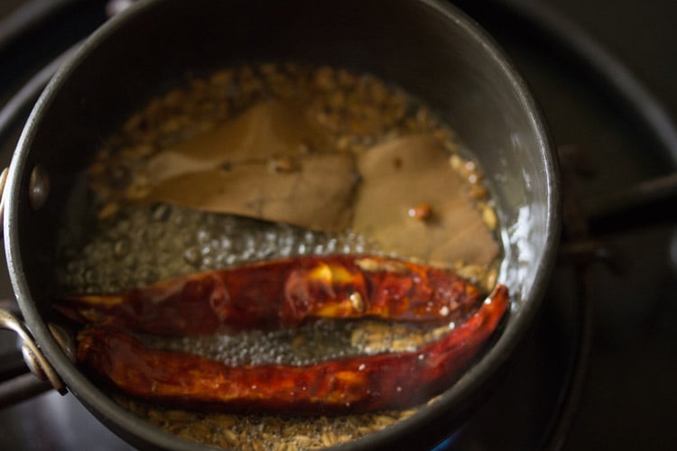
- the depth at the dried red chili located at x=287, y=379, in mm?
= 222
